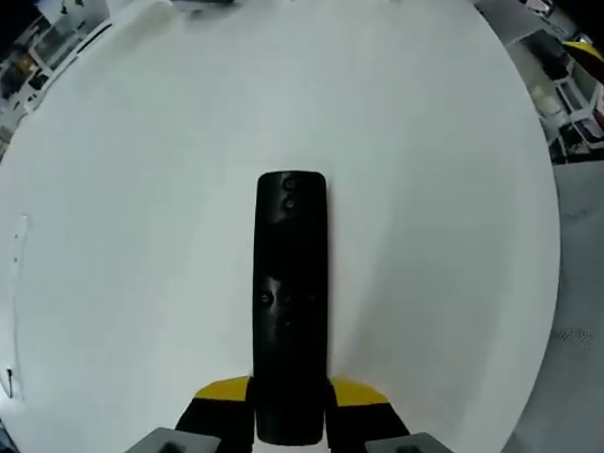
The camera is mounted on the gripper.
How far from the camera would you say the spot at pixel <199, 312> is? A rough figure will do.
0.12 meters
How far from the camera would you say the spot at pixel <152, 207> is? A rough figure will do.
0.14 meters
How far from the camera would you say the spot at pixel <181, 166> is? A rough figure will do.
0.14 meters
How far from the camera would you say the spot at pixel <132, 428> is? A rough figure will do.
0.10 meters
How far from the camera would you say the spot at pixel <208, 220> is? A rough figure will do.
0.13 meters
How far from the camera would you say the spot at pixel <480, 205> is? A rough figure will do.
0.13 meters
Let me know the depth of the spot at pixel <400, 360>. A rough figure will do.
0.11 meters
